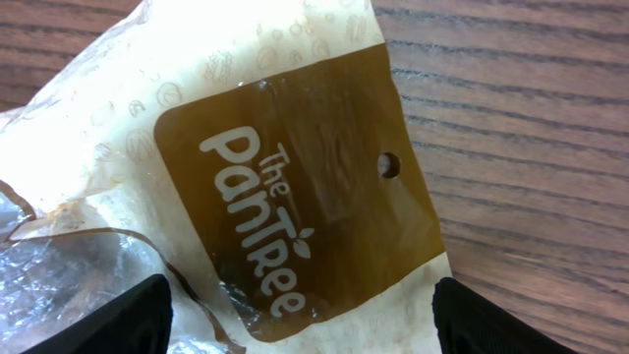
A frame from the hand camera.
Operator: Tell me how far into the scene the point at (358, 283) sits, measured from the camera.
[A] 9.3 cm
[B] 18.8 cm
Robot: A
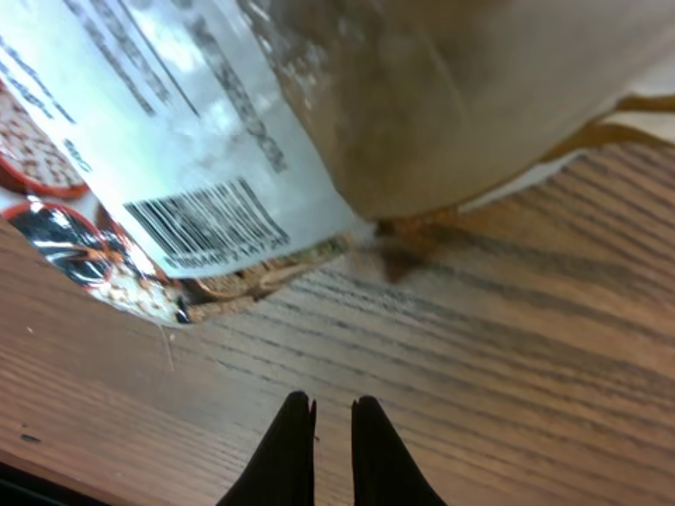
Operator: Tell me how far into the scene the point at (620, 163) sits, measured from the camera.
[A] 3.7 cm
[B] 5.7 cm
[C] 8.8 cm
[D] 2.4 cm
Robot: C
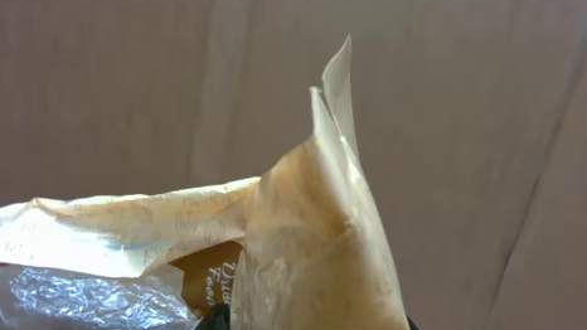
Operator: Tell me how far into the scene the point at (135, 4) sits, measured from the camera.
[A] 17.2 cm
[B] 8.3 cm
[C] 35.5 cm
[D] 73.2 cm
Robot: A
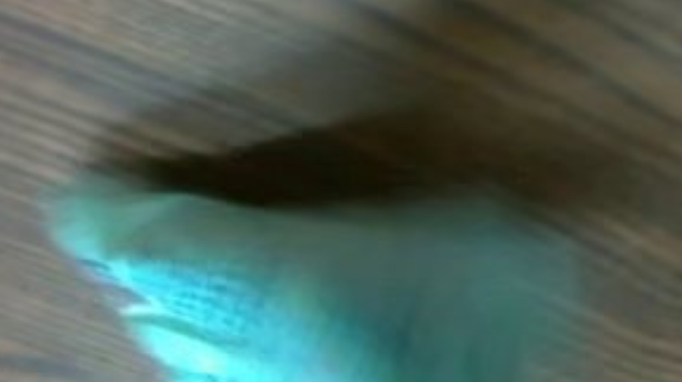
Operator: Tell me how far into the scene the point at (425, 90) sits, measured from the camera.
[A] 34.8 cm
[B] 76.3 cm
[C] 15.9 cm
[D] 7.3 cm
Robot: C
